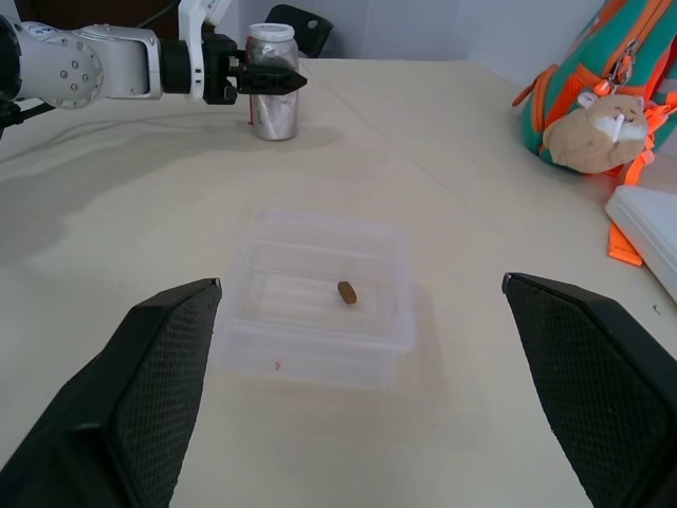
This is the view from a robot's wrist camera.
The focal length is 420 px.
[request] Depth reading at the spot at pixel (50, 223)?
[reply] 32.2 cm.
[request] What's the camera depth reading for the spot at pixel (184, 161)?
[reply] 41.5 cm.
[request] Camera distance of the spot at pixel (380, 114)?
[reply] 56.8 cm.
